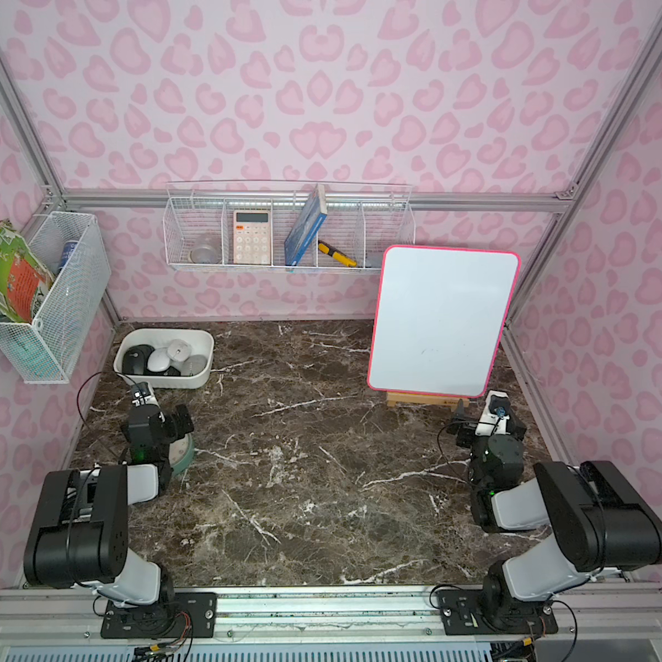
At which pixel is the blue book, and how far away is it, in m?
(301, 239), 0.921 m
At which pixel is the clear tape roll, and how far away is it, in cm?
(201, 254), 99.2 cm
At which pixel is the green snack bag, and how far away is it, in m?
(16, 278), 0.751 m
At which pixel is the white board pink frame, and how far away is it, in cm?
(438, 320), 92.9 cm
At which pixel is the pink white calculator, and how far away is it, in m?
(252, 241), 0.968 m
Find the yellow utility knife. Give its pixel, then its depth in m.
(339, 256), 0.995 m
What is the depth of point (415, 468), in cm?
93.5
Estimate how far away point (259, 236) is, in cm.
96.8
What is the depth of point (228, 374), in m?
1.107
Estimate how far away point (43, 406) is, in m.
0.949
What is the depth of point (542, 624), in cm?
73.1
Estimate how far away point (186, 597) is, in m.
0.764
